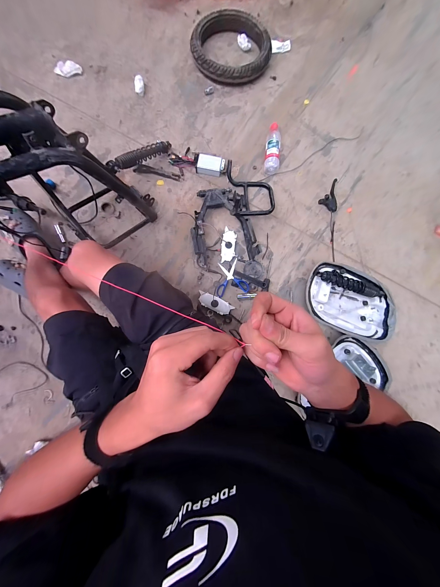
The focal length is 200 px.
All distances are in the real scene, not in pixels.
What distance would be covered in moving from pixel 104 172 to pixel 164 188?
37.4cm

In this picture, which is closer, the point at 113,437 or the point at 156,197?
the point at 113,437

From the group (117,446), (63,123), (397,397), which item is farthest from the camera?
(63,123)

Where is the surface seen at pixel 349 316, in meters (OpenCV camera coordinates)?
(0.498, 0.087, 0.783)

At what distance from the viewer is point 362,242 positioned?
2.824 ft

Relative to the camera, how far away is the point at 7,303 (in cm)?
77.2

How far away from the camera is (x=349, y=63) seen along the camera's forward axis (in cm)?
93.9

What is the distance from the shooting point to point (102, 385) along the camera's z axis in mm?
395

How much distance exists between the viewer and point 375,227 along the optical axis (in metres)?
0.87

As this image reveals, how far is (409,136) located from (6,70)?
1818 millimetres

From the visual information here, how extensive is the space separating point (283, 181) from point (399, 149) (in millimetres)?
542

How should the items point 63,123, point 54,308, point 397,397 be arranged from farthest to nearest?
point 63,123 → point 397,397 → point 54,308

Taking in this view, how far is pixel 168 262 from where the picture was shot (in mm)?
823

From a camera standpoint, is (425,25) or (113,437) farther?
(425,25)

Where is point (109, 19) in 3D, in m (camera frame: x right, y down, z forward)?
(-0.519, -1.285, 0.956)

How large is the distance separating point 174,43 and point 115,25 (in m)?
0.29

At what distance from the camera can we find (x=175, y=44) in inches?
37.39

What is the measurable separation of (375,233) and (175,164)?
902mm

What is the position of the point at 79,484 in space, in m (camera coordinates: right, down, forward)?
(-0.167, 0.226, 0.241)

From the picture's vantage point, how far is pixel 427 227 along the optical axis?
849 mm

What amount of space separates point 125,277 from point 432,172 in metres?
1.30

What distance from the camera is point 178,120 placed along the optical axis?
0.90m
